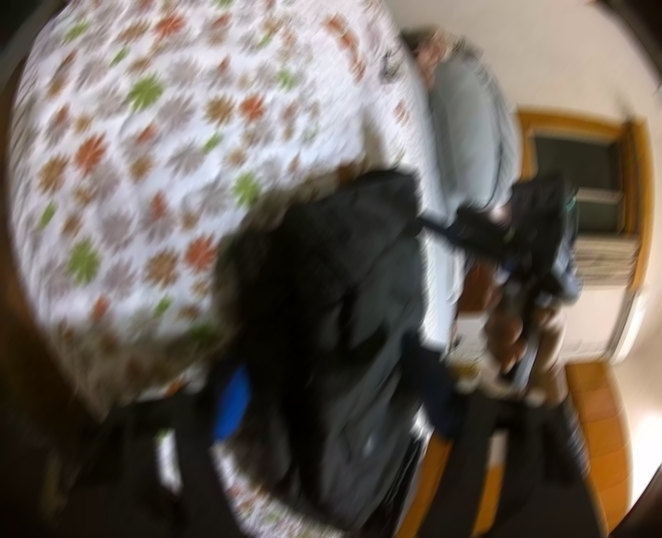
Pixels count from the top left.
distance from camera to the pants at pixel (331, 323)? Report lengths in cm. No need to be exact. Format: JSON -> {"result_cm": 9}
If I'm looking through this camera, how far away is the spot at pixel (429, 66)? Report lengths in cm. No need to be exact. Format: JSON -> {"result_cm": 112}
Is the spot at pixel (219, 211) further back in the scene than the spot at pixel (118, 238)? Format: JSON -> {"result": true}
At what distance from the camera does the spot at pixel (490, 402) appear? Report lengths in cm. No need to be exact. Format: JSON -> {"result_cm": 6}
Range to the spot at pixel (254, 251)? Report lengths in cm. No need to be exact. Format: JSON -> {"result_cm": 9}
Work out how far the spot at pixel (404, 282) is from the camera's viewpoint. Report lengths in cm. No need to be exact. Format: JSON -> {"result_cm": 15}
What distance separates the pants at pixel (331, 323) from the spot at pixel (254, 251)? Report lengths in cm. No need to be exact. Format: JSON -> {"result_cm": 4}
